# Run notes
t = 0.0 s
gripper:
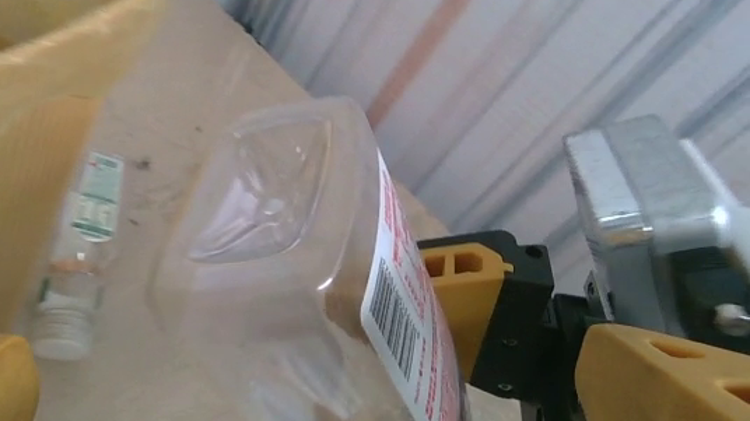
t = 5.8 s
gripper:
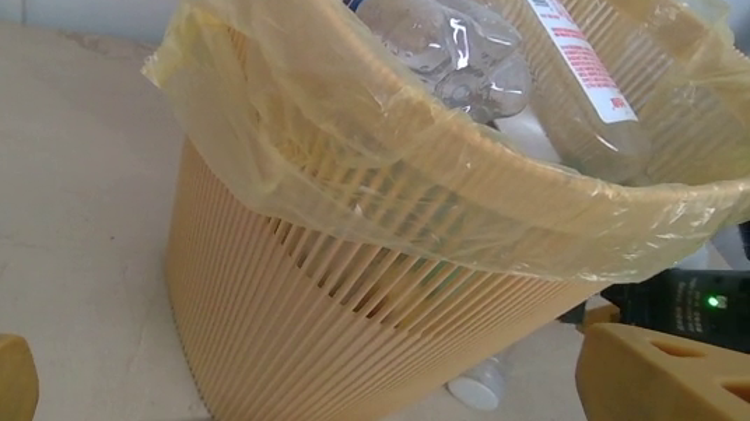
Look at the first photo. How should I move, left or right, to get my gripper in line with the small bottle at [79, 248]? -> left
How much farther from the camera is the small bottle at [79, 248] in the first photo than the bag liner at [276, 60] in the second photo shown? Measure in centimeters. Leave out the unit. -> 23.3
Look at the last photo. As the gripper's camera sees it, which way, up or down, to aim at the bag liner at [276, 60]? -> up
